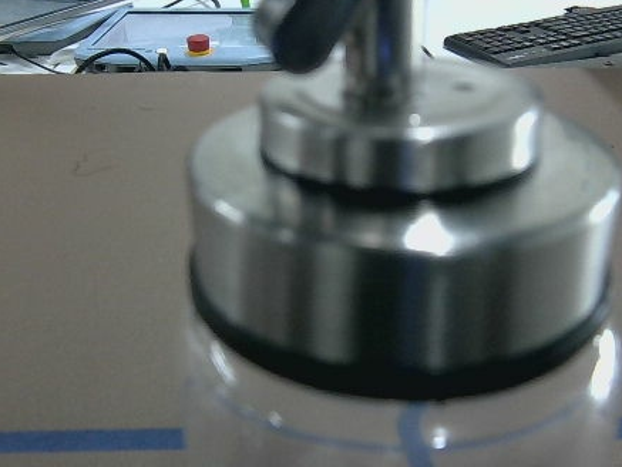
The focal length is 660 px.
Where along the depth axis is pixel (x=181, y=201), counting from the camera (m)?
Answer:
0.405m or so.
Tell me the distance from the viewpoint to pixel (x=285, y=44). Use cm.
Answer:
About 18.9cm from the camera.
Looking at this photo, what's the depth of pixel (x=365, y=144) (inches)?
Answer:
Estimated at 9.4in.
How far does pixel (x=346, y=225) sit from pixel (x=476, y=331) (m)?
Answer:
Roughly 0.068m in a straight line.
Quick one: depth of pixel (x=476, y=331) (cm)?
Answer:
It's roughly 25.5cm from the lens.
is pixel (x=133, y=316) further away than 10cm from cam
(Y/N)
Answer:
Y
